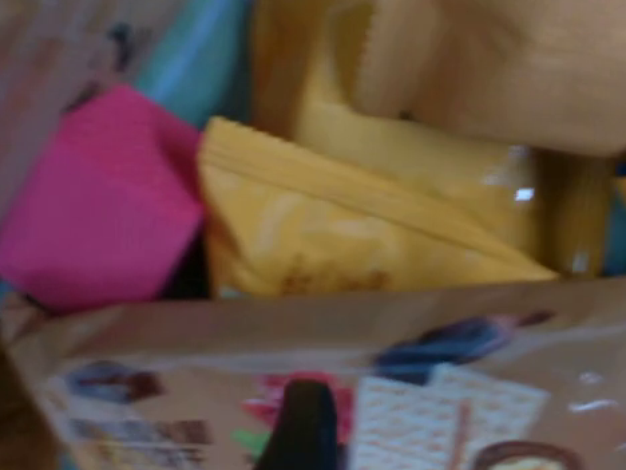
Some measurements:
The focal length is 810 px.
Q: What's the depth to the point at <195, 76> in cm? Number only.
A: 22.9
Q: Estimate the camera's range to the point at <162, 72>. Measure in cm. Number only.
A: 23.0
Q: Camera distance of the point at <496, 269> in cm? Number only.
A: 18.5
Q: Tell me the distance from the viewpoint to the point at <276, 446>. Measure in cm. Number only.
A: 9.0
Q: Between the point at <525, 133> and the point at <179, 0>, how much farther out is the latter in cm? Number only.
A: 3.6
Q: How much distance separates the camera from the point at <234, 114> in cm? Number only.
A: 22.9
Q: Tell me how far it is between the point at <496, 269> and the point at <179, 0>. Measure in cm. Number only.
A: 11.1
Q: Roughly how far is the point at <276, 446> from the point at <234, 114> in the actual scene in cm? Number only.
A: 15.2
